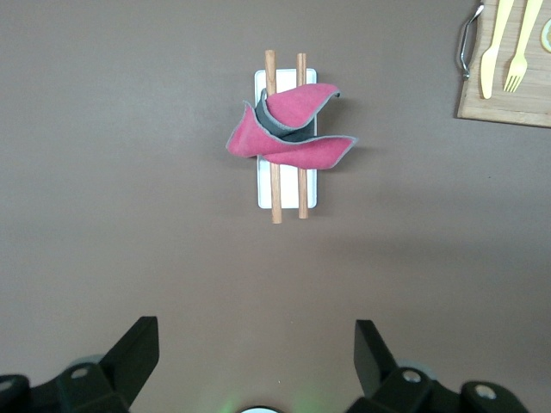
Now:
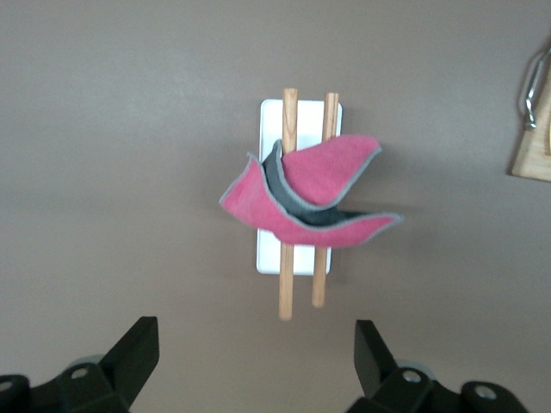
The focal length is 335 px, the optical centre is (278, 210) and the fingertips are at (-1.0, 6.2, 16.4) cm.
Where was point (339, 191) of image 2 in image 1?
[307, 118]
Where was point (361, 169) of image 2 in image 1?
[323, 103]
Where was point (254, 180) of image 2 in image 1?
[248, 119]
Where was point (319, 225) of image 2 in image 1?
[294, 142]
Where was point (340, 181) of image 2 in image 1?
[308, 111]
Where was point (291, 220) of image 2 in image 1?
[273, 138]
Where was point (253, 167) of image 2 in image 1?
[248, 111]
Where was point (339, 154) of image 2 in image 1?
[307, 94]
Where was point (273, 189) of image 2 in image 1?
[260, 120]
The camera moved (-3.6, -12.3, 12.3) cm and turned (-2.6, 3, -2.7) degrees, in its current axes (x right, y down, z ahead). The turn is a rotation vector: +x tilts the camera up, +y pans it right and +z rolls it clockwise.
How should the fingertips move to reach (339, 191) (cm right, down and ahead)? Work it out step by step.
Same point in image 1: (307, 118)
Lens distortion: small
With the camera's turn undone = (307, 118) rotated by (2.6, -3, 2.7) degrees = (294, 103)
Shift in y = 103 - 191 = -88 px
Pixels from centre = 103 - 210 = -107 px
Depth = (focal length · move down - pixels from centre · move ahead) / shift = (335 · (-12.3) - (-107) · 12.3) / (-88) = (-4120.5 - (-1316.1)) / (-88) = -2804.4 / (-88) = 31.9 cm
Right of the camera = (x - centre x) · depth / focal length = (339 - 278) · 31.9 / 335 = 5.8 cm
Down from the camera = (y - centre y) · depth / focal length = (191 - 210) · 31.9 / 335 = -1.8 cm
Offset = (right, down, depth) - fingertips = (5.8, -1.8, 31.9) - (-1.0, 6.2, 16.4) = (6.8, -8.0, 15.5) cm
Is that point where the fingertips would close? no
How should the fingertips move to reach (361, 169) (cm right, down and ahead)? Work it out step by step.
Same point in image 1: (323, 103)
Lens distortion: small
With the camera's turn undone = (323, 103) rotated by (2.6, -3, 2.7) degrees = (311, 89)
Shift in y = 89 - 169 = -80 px
Pixels from centre = 89 - 210 = -121 px
Depth = (focal length · move down - pixels from centre · move ahead) / shift = (335 · (-12.3) - (-121) · 12.3) / (-80) = (-4120.5 - (-1488.3)) / (-80) = -2632.2 / (-80) = 32.9 cm
Right of the camera = (x - centre x) · depth / focal length = (361 - 278) · 32.9 / 335 = 8.2 cm
Down from the camera = (y - centre y) · depth / focal length = (169 - 210) · 32.9 / 335 = -4.0 cm
Offset = (right, down, depth) - fingertips = (8.2, -4.0, 32.9) - (-1.0, 6.2, 16.4) = (9.2, -10.2, 16.5) cm
Is that point where the fingertips would close? no
